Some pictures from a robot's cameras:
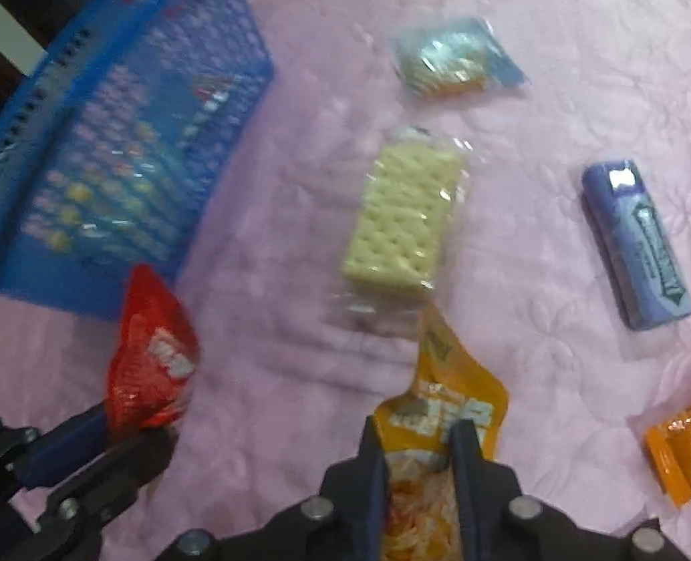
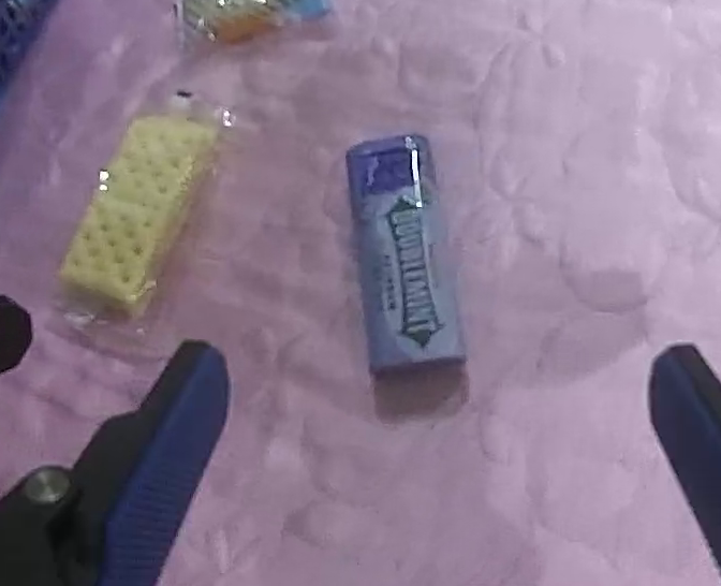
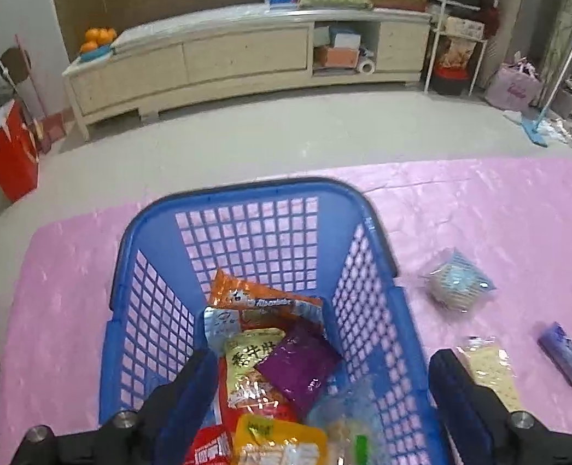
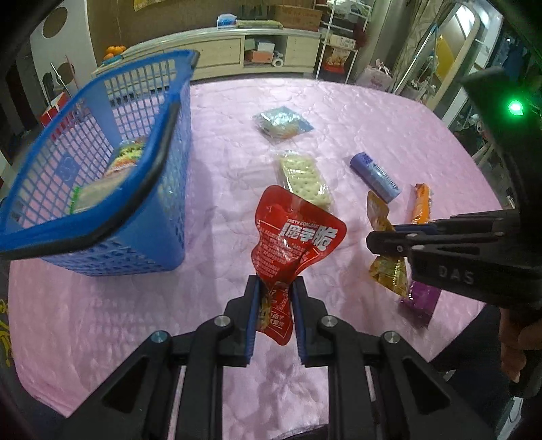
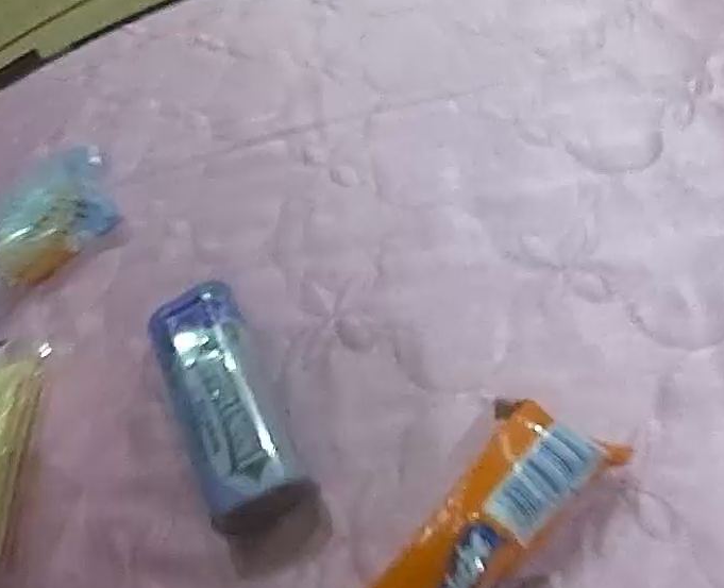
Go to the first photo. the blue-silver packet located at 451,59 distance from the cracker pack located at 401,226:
11.7 cm
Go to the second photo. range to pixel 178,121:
25.7 cm
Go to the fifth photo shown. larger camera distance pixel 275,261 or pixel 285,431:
pixel 275,261
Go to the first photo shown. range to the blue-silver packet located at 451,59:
19.5 cm
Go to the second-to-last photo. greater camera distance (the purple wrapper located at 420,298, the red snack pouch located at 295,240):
the purple wrapper
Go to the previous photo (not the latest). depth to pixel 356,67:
128.5 cm
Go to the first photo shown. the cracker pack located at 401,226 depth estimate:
14.8 cm
